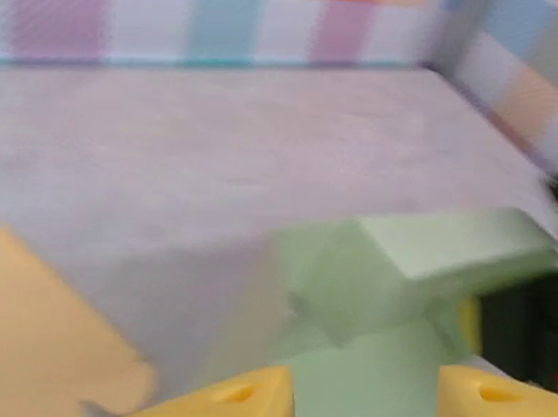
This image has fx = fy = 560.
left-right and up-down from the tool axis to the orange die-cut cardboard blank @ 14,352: Left 0.205 meters, then down 0.160 meters.
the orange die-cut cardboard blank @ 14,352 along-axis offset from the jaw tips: 0.182 meters.
